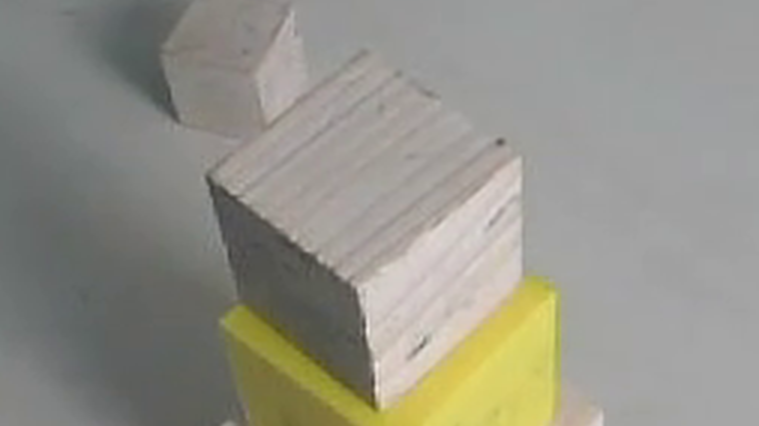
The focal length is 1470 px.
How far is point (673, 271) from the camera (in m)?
0.543
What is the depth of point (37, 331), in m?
0.547
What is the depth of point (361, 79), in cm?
33.9
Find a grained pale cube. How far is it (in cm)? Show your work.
Position in the image: (370, 214)
Edge pixels: (276, 123), (478, 325)
Apparent size = √((478 - 276)² + (325 - 123)²) = 286 px
Real size ≈ 6.7 cm
Depth = focal length × real size / apparent size = 1470 × 6.7 / 286 = 34.4 cm
